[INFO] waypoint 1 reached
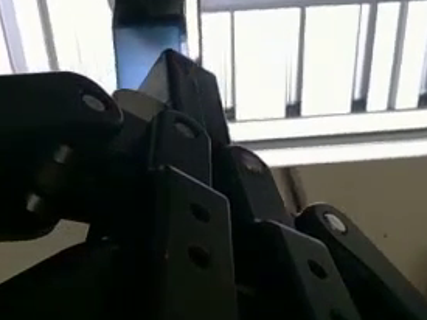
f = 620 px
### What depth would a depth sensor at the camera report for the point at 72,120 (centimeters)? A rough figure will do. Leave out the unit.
10

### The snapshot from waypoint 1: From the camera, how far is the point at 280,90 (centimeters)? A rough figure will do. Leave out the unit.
36

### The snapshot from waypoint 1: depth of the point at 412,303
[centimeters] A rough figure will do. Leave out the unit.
10

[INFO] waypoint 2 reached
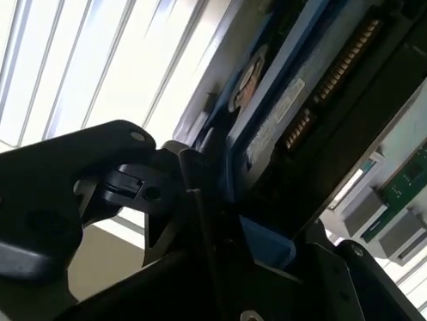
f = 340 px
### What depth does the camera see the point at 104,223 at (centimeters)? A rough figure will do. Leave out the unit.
29

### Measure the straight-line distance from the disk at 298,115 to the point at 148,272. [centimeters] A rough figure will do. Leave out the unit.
6

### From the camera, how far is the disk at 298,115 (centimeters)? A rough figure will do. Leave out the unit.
10

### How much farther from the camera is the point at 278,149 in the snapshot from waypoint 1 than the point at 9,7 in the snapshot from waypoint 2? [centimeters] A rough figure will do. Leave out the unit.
15

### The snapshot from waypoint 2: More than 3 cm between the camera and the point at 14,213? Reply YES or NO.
YES

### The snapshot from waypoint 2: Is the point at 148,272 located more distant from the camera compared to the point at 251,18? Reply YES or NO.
NO

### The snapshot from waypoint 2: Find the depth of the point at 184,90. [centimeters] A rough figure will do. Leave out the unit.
24

